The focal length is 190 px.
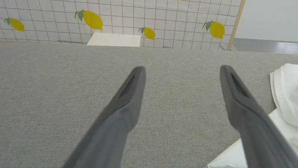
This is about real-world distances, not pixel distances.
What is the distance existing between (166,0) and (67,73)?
2.039ft

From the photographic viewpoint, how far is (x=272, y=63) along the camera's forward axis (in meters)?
0.392

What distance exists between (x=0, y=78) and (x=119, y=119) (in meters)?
0.336

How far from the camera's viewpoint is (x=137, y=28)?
35.59 inches

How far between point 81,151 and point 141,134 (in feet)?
0.611

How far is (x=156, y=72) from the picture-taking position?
34.8cm

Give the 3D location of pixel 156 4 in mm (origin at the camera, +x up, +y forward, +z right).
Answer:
(357, 822, 33)

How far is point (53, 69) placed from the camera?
34.8 centimetres

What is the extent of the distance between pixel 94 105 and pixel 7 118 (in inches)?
4.12

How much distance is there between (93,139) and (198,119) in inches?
8.47

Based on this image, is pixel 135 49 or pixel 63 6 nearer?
pixel 135 49

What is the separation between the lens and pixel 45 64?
0.360 meters

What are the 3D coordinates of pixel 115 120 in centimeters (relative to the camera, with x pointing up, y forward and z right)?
(-1.4, 8.0, -1.3)

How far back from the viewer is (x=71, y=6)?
845mm

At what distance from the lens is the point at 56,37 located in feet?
3.100

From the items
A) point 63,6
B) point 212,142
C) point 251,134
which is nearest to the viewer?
point 251,134

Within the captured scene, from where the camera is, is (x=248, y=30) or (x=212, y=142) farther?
(x=248, y=30)

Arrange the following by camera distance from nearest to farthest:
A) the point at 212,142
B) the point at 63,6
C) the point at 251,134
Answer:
the point at 251,134 → the point at 212,142 → the point at 63,6

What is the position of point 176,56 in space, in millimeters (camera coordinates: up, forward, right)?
(58, 398, 57)

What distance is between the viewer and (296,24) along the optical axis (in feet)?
3.379

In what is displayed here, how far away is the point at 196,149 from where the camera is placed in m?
0.234

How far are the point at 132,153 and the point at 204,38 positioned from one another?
2.677 ft

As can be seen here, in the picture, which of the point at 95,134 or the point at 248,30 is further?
the point at 248,30
